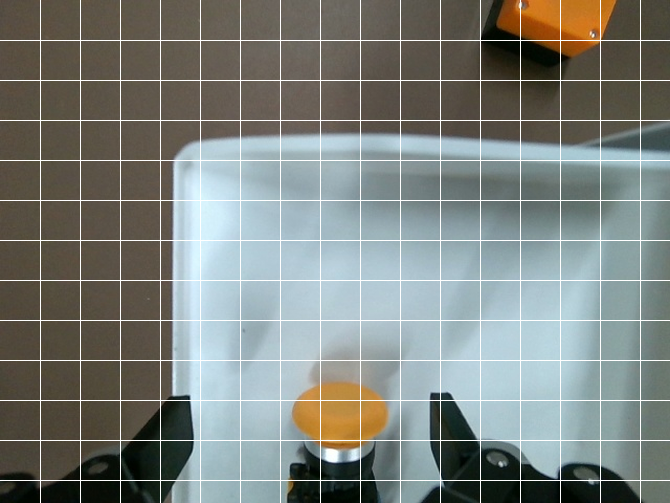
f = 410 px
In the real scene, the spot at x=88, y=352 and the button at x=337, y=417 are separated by three hundred thirty-seven millimetres, point to point.
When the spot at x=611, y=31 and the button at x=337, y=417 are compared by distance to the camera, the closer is the button at x=337, y=417.
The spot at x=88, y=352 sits three hundred eighty-nine millimetres from the camera.
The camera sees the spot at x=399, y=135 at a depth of three hundred eighty-six millimetres.
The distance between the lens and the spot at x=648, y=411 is one hundred ninety-seven millimetres.
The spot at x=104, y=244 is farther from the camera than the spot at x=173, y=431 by two hundred forty-five millimetres.
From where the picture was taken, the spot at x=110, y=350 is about three hundred ninety millimetres away.
